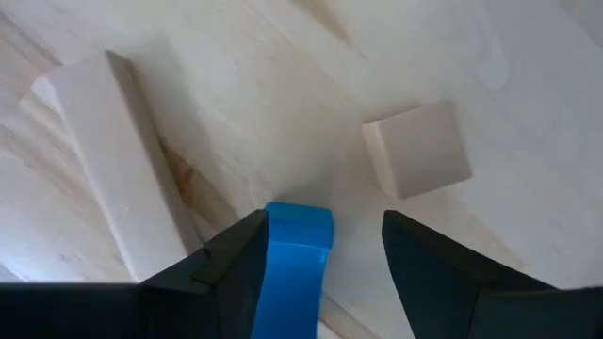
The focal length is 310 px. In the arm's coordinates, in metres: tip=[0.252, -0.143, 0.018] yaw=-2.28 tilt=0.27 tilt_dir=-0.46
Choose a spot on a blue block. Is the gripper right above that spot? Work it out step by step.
Blue block: pixel (297, 259)
Going straight down, the gripper lands at: (331, 217)
Error right in the image ≈ -0.012 m
Error up in the image ≈ -0.015 m
Image right, in the arm's axes = (cos(yaw), sin(yaw)) = (cos(-2.28), sin(-2.28)) = (-0.651, -0.759)
Image up, in the arm's axes = (-sin(yaw), cos(yaw)) = (0.759, -0.651)
Move = error right × image right + error up × image up = -0.012 × (-0.651, -0.759) + (-0.015) × (0.759, -0.651) = (-0.004, 0.019) m
New position = tip + move = (0.252, -0.143) + (-0.004, 0.019) = (0.248, -0.124) m
Length of the move = √((-0.004)² + 0.019²) = 0.019 m
Lined up (within 0.02 m)? 0.019 < 0.02, so yes
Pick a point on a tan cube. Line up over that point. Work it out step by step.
Tan cube: pixel (417, 149)
Going straight down, the gripper lands at: (331, 217)
Error right in the image ≈ 0.031 m
Error up in the image ≈ 0.027 m
Image right, in the arm's axes = (cos(yaw), sin(yaw)) = (cos(-2.28), sin(-2.28)) = (-0.651, -0.759)
Image up, in the arm's axes = (-sin(yaw), cos(yaw)) = (0.759, -0.651)
Move = error right × image right + error up × image up = 0.031 × (-0.651, -0.759) + 0.027 × (0.759, -0.651) = (0.000, -0.041) m
New position = tip + move = (0.252, -0.143) + (0.000, -0.041) = (0.252, -0.184) m
Length of the move = √(0.000² + (-0.041)²) = 0.041 m
Already lined up (within 0.02 m)? 0.041 ≥ 0.02, so no
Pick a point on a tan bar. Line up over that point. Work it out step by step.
Tan bar: pixel (112, 161)
Going straight down, the gripper lands at: (331, 217)
Error right in the image ≈ -0.093 m
Error up in the image ≈ 0.023 m
Image right, in the arm's axes = (cos(yaw), sin(yaw)) = (cos(-2.28), sin(-2.28)) = (-0.651, -0.759)
Image up, in the arm's axes = (-sin(yaw), cos(yaw)) = (0.759, -0.651)
Move = error right × image right + error up × image up = -0.093 × (-0.651, -0.759) + 0.023 × (0.759, -0.651) = (0.078, 0.056) m
New position = tip + move = (0.252, -0.143) + (0.078, 0.056) = (0.330, -0.087) m
Length of the move = √(0.078² + 0.056²) = 0.096 m
Already lined up (within 0.02 m)? 0.096 ≥ 0.02, so no
